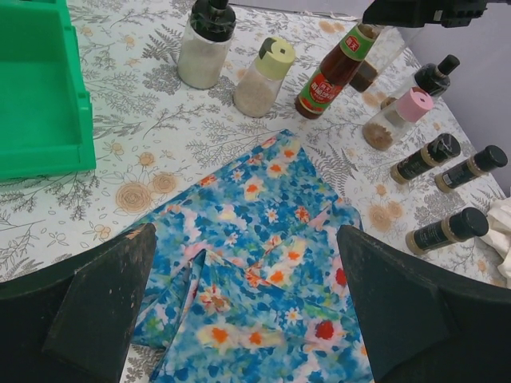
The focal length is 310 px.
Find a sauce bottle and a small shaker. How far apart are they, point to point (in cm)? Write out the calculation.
Sauce bottle: at (339, 65), depth ≈ 44.3 cm
Small shaker: at (490, 159), depth ≈ 49.7 cm
Offset in the image plane ≈ 28.9 cm
Depth offset = 49.7 - 44.3 = 5.4 cm
Distance = sqrt(offset in the image plane^2 + depth offset^2) = sqrt(28.9^2 + 5.4^2) = 29.4 cm
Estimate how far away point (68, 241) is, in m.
0.32
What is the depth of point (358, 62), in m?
0.44
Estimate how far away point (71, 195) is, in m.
0.34
